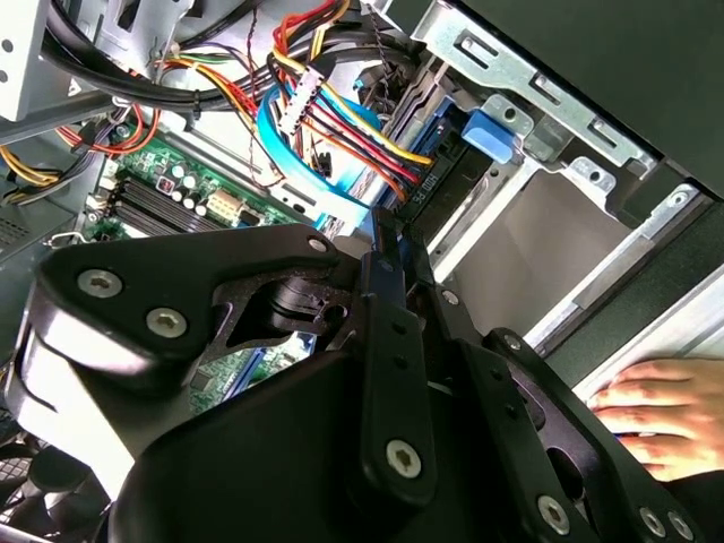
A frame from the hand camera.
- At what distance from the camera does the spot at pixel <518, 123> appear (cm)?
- 14.0 cm
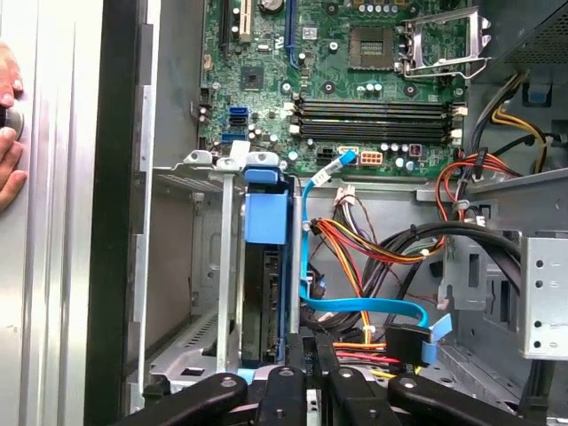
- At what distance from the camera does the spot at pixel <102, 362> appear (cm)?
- 17.2 cm
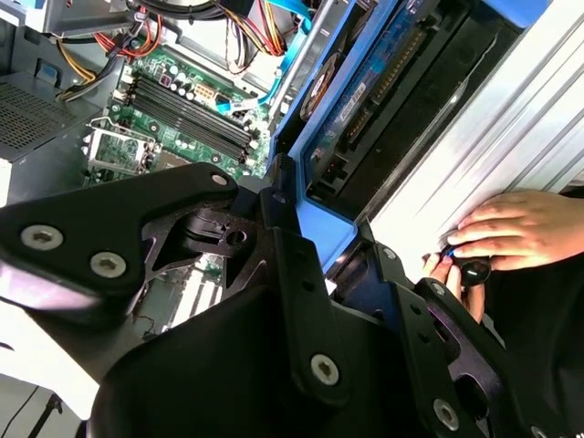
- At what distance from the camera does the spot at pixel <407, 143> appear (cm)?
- 12.8 cm
